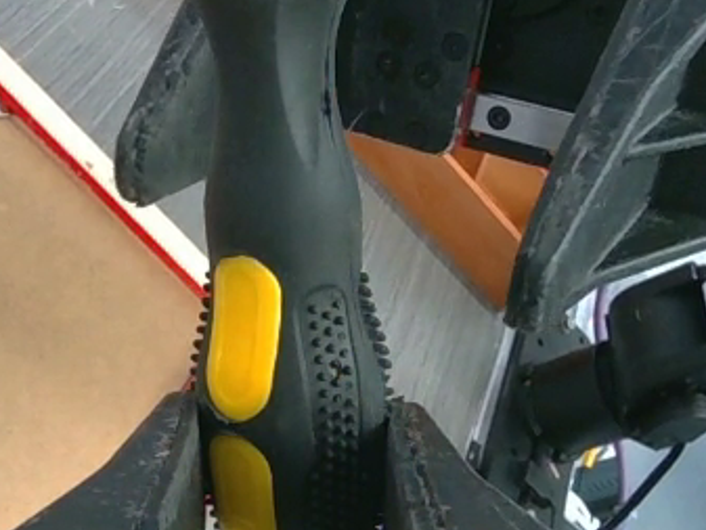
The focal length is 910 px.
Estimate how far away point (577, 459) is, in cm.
59.2
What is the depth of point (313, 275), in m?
0.12
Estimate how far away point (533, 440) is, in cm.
57.4
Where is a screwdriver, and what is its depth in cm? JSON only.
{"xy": [294, 355], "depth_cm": 12.2}
